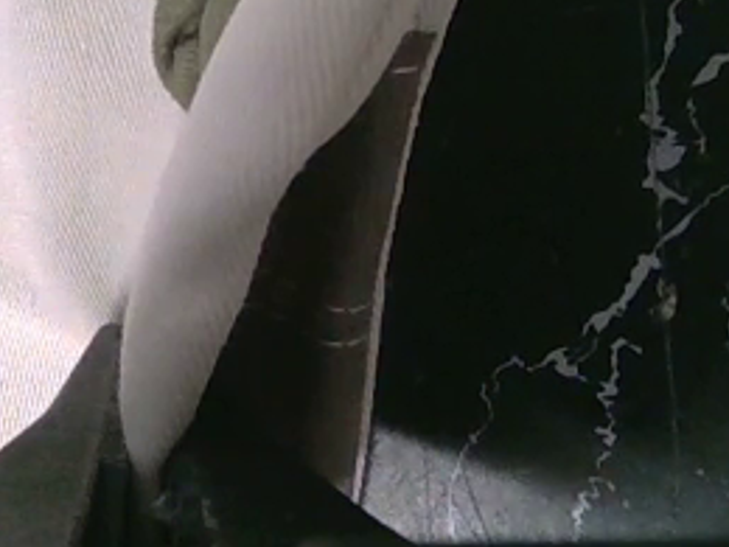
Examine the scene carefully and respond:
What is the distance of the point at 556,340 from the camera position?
0.140m

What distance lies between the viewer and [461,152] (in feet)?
0.445

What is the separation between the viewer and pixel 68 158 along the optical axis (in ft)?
0.425

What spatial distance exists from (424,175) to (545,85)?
0.018 metres

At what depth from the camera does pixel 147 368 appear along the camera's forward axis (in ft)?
0.337

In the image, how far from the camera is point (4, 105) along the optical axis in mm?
128

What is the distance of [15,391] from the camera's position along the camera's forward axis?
0.146 m

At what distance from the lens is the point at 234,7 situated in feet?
0.332

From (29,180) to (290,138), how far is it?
0.053m

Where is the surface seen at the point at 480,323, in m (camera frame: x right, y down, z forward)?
(0.014, 0.006, 0.142)

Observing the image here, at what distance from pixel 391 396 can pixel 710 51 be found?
0.187ft

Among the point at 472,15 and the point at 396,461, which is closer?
the point at 472,15

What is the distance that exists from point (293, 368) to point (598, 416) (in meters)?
0.043

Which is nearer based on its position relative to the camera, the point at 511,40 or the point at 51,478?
the point at 51,478

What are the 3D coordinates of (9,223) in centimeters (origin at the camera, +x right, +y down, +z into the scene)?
(-4.5, -0.6, 13.5)

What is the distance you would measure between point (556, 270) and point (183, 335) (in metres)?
0.055

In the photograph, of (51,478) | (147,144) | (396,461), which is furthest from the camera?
(396,461)

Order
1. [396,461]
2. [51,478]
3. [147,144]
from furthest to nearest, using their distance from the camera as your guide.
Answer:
1. [396,461]
2. [147,144]
3. [51,478]

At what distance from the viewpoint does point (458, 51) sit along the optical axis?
0.132m

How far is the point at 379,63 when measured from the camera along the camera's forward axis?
0.317 feet

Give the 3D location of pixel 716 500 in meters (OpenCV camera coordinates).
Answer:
(0.041, 0.027, 0.142)

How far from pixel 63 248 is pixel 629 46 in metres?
0.071
